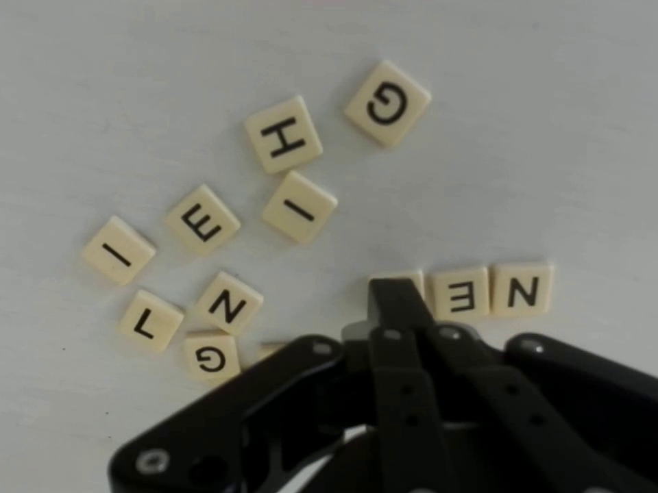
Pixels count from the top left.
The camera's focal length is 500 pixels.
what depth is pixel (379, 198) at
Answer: approx. 16.3 centimeters
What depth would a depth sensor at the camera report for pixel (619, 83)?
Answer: approx. 15.0 centimeters
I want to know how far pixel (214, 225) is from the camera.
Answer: approx. 16.2 centimeters
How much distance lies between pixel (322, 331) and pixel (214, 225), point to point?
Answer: approx. 5.6 centimeters
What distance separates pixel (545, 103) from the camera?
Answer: approx. 15.1 centimeters
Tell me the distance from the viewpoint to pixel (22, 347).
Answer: approx. 18.5 centimeters
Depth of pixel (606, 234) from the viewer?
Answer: approx. 17.0 centimeters
